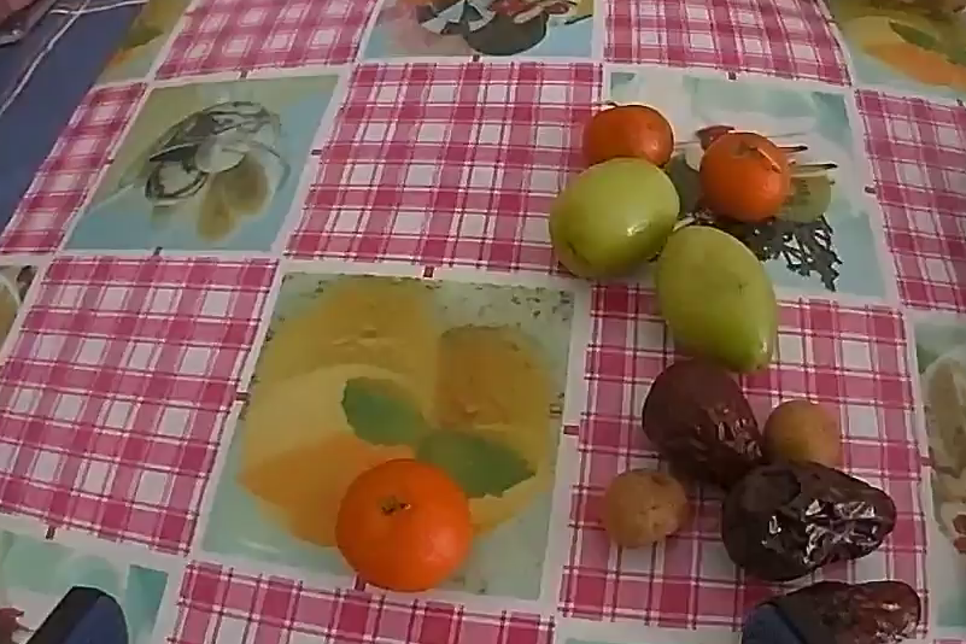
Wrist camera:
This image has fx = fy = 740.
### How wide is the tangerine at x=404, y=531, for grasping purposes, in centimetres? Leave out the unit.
3.8

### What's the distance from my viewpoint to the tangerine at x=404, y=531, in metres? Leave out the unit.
0.202

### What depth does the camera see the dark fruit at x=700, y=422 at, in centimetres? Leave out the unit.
20.8

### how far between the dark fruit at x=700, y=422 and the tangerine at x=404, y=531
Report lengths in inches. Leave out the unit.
3.6

